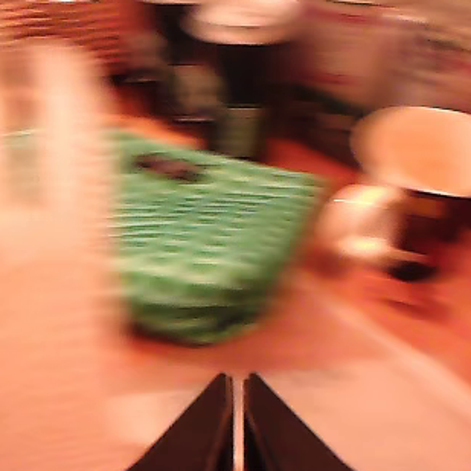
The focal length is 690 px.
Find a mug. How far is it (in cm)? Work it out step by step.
Location: (432, 162)
Edge pixels: (394, 275), (457, 111)
Apparent size = √((457 - 394)² + (275 - 111)²) = 176 px
Physical size ≈ 10.7 cm
Depth = focal length · physical size / apparent size = 690 · 10.7 / 176 = 41.9 cm
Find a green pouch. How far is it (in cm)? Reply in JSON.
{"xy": [205, 243], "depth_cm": 38.3}
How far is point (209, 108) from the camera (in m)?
0.466
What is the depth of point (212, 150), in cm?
48.8
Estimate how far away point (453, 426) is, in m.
0.360
